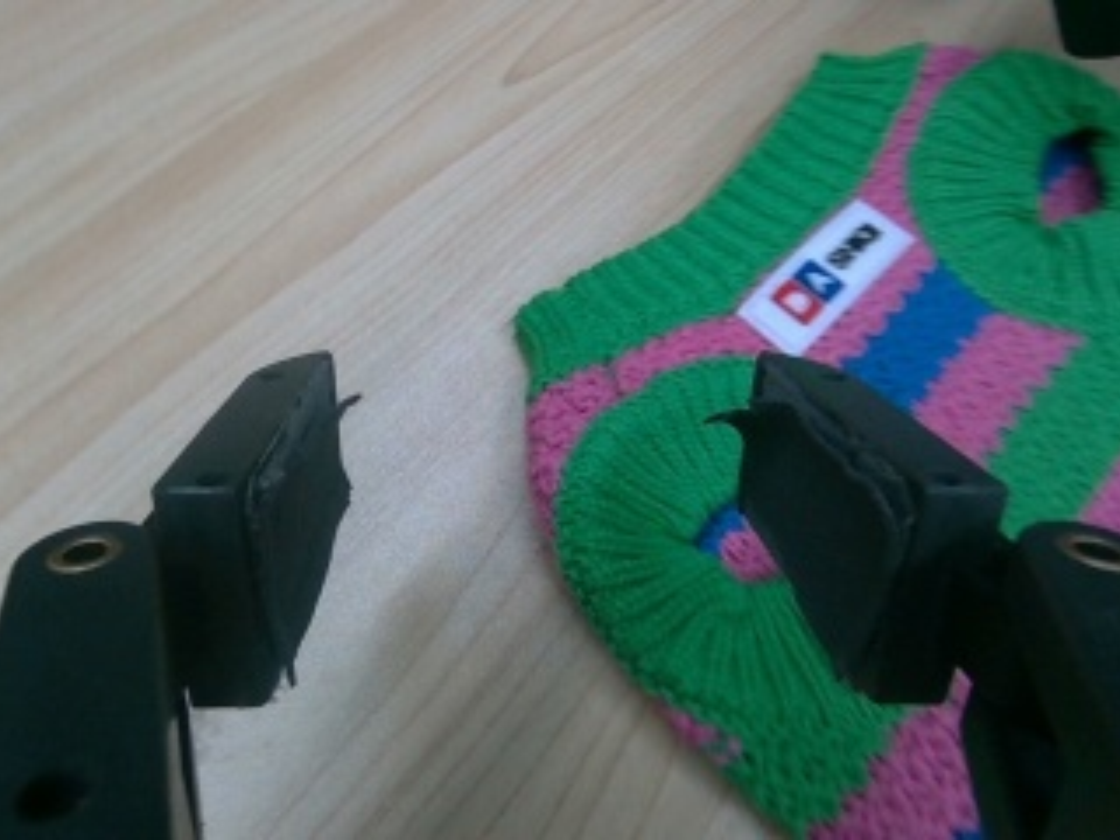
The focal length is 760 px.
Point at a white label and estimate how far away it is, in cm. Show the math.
Pixel: (852, 250)
Endpoints: (798, 248), (852, 302)
Apparent size = sqrt((852 - 798)**2 + (302 - 248)**2) = 76 px
Actual size ~ 1.5 cm
Depth = focal length * actual size / apparent size = 760 * 1.5 / 76 = 15.0 cm
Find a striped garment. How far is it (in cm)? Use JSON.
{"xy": [1037, 327], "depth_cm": 14.1}
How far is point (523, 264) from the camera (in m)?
0.16
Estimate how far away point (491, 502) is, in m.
0.14
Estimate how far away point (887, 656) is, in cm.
7.1
